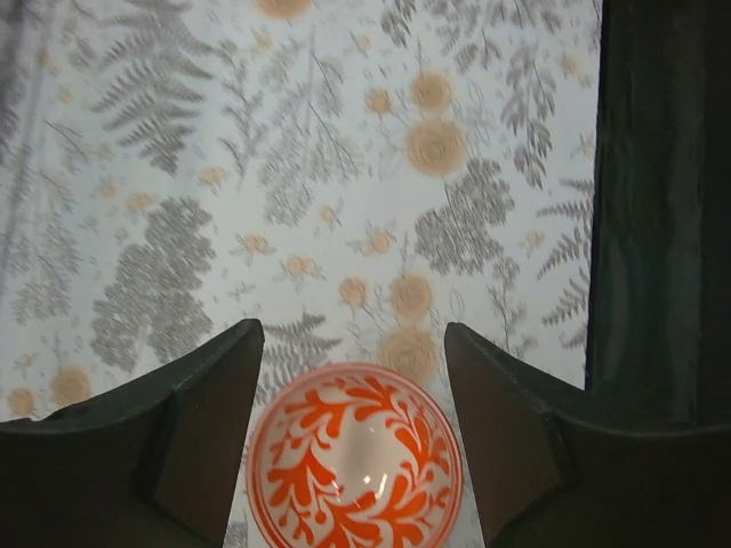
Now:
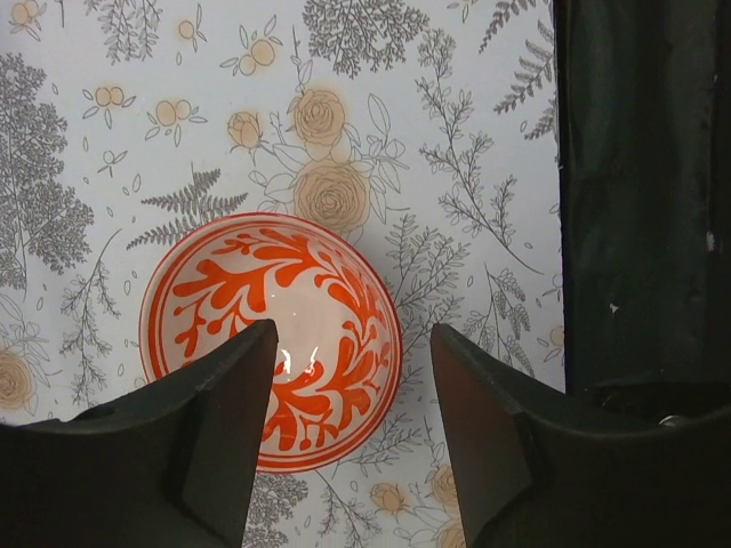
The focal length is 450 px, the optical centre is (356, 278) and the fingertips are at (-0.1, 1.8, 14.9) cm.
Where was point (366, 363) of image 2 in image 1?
[419, 501]
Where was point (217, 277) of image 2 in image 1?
[312, 403]
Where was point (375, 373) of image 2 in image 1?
[428, 512]
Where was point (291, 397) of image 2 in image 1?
[345, 520]
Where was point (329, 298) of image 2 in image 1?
[394, 439]
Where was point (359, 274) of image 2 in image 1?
[433, 426]
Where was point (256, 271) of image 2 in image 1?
[342, 404]
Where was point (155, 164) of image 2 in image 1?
[275, 300]
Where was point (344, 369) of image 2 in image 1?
[396, 502]
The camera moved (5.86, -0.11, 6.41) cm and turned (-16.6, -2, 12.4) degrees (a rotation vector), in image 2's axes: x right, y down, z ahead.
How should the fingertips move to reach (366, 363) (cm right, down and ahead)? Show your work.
Same point in image 1: (419, 501)
Lens distortion: small
Corrected for the turn = (419, 501) rotated by (16.6, 2, -12.4) degrees = (458, 339)
Shift in x = 458 - 366 = 92 px
Pixels from centre = 458 - 356 = 102 px
Depth = (focal length · move right - pixels from centre · move ahead) / shift = (450 · 5.86 - 102 · 6.41) / 92 = (2637 - 653.82) / 92 = 1983.18 / 92 = 21.6 cm
Right of the camera = (x - centre x) · depth / focal length = (366 - 356) · 21.6 / 450 = 0.5 cm
Down from the camera = (y - centre y) · depth / focal length = (363 - 278) · 21.6 / 450 = 4.1 cm
From the fingertips = (right, down, depth) - fingertips = (0.5, 4.1, 21.6) - (-0.1, 1.8, 14.9) = (0.6, 2.3, 6.7) cm
Between the fingers? no
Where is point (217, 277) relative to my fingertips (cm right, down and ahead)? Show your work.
Same point in image 1: (312, 403)
Lens distortion: small
Corrected for the turn = (312, 403) rotated by (16.6, 2, -12.4) degrees = (342, 275)
Shift in x = 342 - 217 = 125 px
Pixels from centre = 342 - 356 = -14 px
Depth = (focal length · move right - pixels from centre · move ahead) / shift = (450 · 5.86 - (-14) · 6.41) / 125 = (2637 - (-89.74)) / 125 = 2726.74 / 125 = 21.8 cm
Right of the camera = (x - centre x) · depth / focal length = (217 - 356) · 21.8 / 450 = -6.7 cm
Down from the camera = (y - centre y) · depth / focal length = (277 - 278) · 21.8 / 450 = 0.0 cm
From the fingertips = (right, down, depth) - fingertips = (-6.7, 0.0, 21.8) - (-0.1, 1.8, 14.9) = (-6.6, -1.8, 6.9) cm
Between the fingers? no
